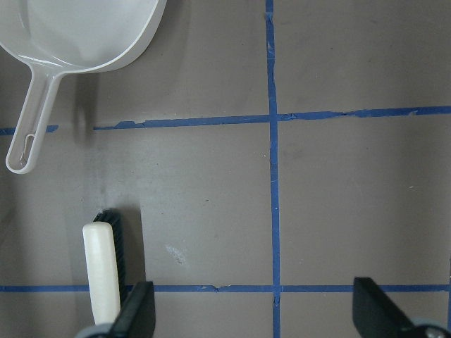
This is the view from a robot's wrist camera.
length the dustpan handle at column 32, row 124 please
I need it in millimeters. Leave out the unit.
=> 133
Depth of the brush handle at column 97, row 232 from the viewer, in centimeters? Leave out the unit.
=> 42.2
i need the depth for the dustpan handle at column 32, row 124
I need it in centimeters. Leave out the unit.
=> 39.2
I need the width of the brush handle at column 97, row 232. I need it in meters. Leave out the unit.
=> 0.037
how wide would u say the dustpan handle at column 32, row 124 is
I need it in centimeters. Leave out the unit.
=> 3.2
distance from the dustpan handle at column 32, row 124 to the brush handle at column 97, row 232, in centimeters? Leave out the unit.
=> 15.4
